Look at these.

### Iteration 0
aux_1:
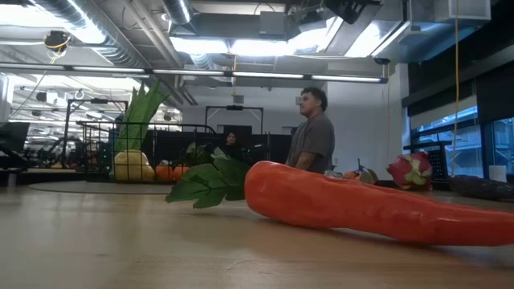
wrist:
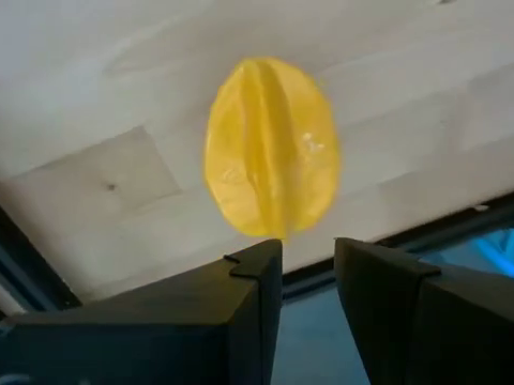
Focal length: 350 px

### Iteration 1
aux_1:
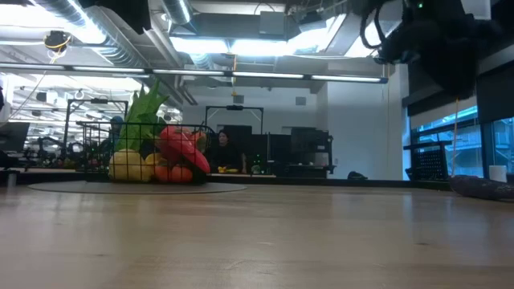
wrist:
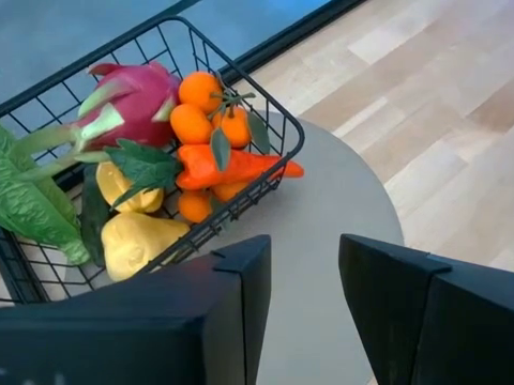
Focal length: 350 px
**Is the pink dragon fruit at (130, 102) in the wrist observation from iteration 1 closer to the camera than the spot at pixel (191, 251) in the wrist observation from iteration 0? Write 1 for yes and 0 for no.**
0

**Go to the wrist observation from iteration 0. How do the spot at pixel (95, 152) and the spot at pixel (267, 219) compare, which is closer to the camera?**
the spot at pixel (267, 219)

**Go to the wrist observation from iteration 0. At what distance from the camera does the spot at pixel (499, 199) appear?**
24.3 cm

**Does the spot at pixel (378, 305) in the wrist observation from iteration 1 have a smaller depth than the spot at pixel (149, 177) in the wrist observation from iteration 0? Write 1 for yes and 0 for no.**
1

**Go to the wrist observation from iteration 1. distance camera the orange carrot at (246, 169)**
33.0 cm

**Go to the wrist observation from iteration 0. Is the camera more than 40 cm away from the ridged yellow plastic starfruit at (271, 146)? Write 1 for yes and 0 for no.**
0

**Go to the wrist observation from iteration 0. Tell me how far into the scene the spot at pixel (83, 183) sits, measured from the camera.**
22.3 cm

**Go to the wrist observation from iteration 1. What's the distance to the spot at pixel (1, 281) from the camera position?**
39.8 cm

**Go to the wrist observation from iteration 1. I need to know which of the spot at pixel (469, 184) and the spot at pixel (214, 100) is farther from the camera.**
the spot at pixel (469, 184)

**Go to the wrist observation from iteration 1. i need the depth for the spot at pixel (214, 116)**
33.4 cm

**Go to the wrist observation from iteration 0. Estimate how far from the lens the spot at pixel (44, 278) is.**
24.6 cm

